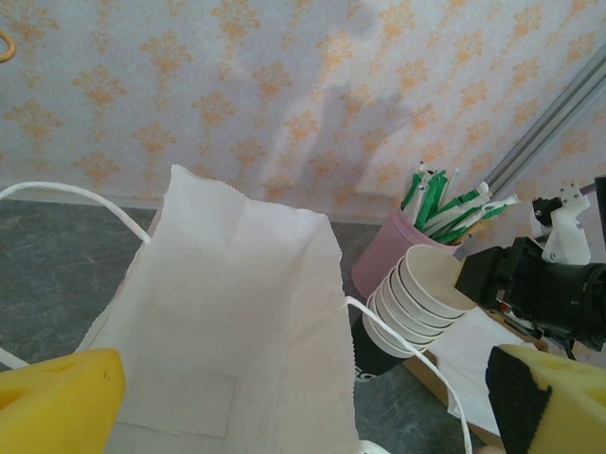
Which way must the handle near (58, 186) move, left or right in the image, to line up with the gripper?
right
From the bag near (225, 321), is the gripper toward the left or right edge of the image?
right
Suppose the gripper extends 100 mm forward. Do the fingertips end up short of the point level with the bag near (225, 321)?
yes
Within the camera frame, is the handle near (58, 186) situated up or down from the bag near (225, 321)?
up
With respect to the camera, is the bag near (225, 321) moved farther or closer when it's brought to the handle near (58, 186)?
closer
